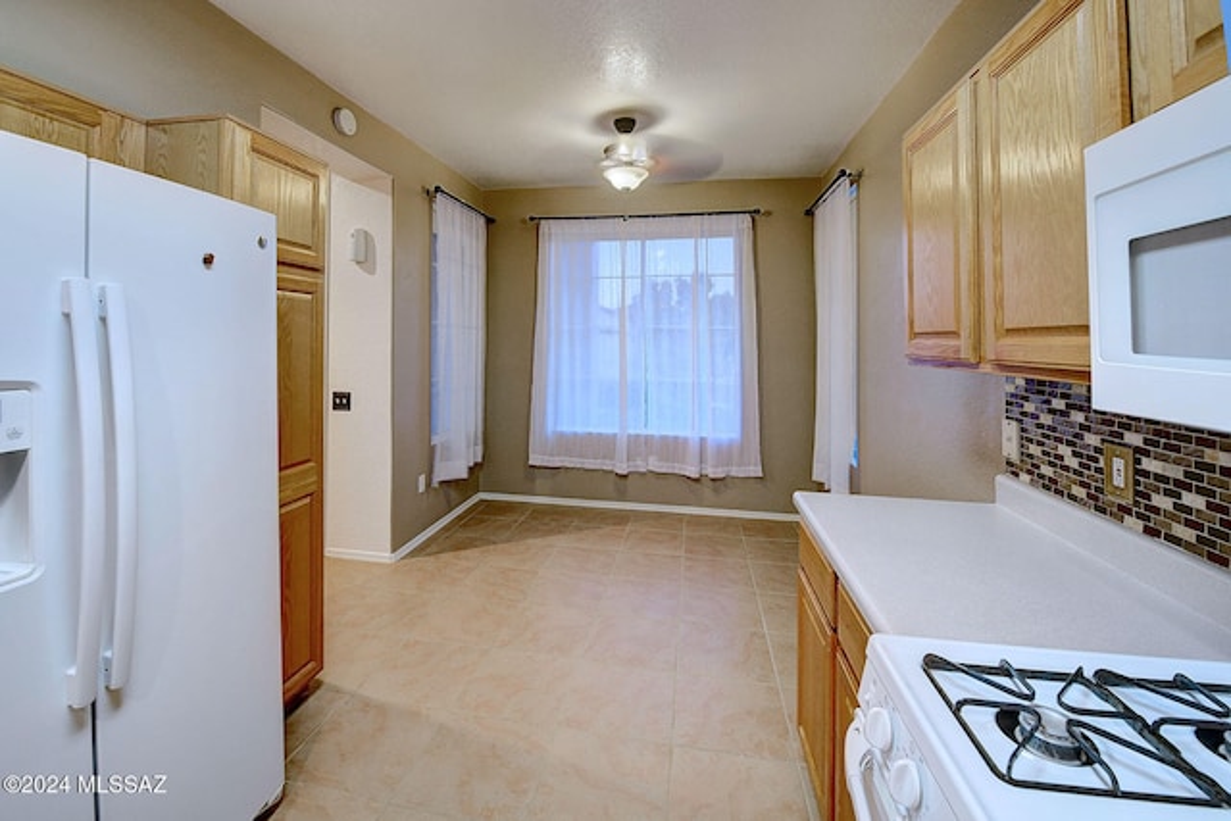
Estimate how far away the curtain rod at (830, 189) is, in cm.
309.7
